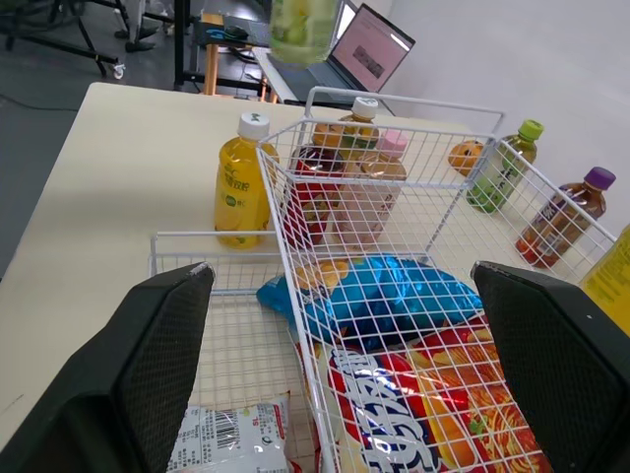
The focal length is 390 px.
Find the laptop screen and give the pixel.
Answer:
(373,58)

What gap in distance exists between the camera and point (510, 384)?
0.09 metres

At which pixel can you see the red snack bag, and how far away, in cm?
(423, 395), 25.8 cm

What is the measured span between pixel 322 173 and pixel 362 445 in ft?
0.81

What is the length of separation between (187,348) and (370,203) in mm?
360

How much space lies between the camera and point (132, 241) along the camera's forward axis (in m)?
0.42

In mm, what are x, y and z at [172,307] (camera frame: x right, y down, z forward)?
(-27, 13, 73)

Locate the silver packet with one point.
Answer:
(231, 448)

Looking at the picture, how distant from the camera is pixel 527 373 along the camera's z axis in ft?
0.26

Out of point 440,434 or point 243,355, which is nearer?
point 440,434

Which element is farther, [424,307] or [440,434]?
[424,307]

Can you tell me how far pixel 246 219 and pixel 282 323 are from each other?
0.12 m

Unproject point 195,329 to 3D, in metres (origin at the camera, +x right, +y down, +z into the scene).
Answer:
(-0.027, 0.021, 0.087)

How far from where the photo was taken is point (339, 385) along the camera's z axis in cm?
26.8

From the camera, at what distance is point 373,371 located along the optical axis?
0.27 metres

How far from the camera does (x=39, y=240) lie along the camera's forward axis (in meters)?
0.39

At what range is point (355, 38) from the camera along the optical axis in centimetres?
122.9

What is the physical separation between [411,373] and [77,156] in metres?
0.49

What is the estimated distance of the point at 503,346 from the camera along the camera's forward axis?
0.09 metres

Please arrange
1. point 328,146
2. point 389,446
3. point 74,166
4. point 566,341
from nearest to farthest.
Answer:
1. point 566,341
2. point 389,446
3. point 328,146
4. point 74,166
